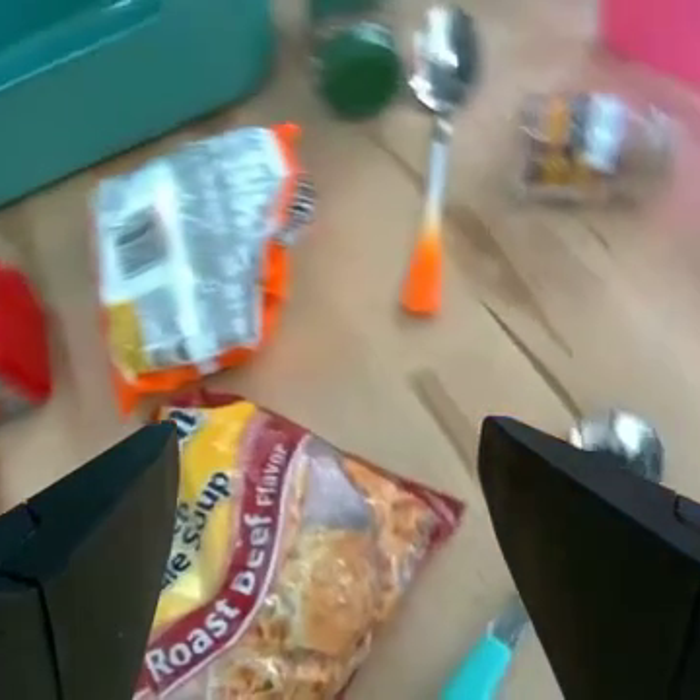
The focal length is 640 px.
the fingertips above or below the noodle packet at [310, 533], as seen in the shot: above
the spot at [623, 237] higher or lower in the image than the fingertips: higher
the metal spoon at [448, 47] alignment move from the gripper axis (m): right by 0.070 / up by 0.084
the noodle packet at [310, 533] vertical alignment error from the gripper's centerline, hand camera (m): down by 0.073
